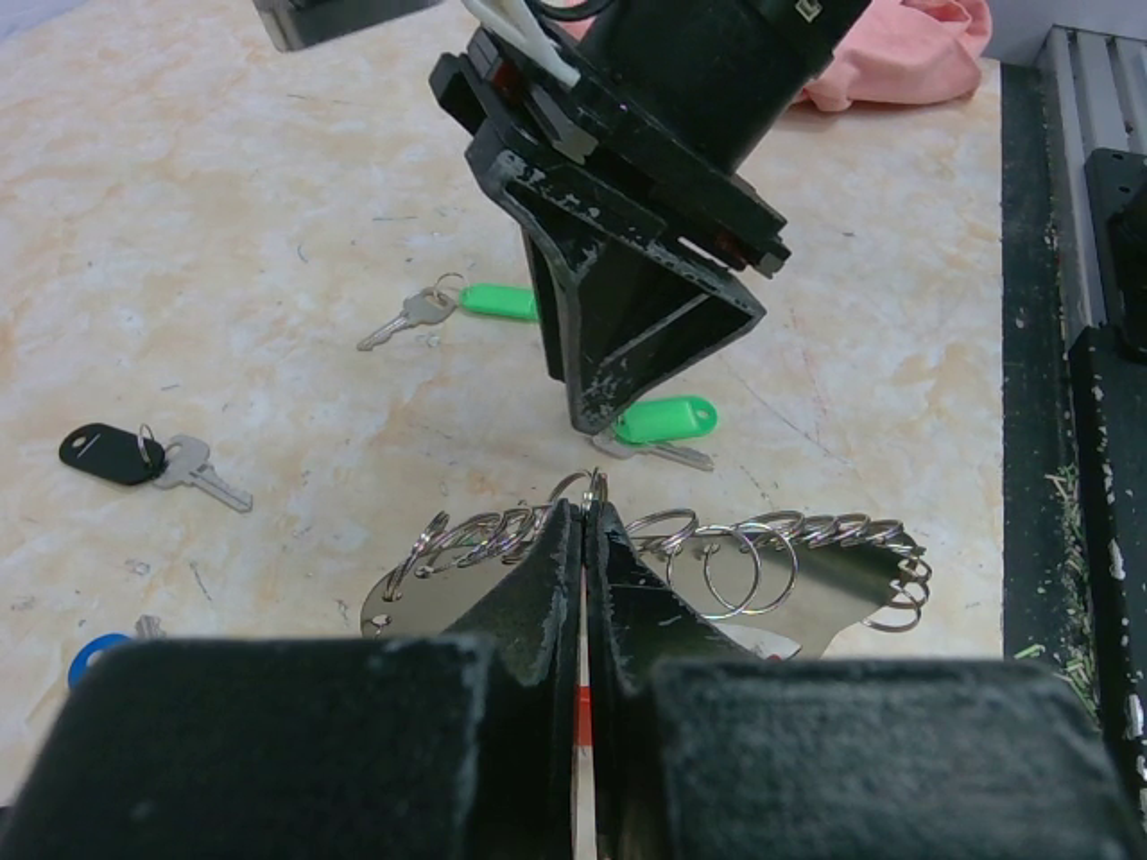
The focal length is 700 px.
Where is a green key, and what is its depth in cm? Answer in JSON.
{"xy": [687, 416], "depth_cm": 30.9}
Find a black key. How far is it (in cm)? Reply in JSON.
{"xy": [104, 452], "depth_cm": 28.7}
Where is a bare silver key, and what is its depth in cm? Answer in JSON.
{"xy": [690, 457], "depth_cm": 30.1}
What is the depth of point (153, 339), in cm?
33.3
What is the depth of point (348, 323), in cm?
34.5
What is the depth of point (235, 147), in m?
0.439
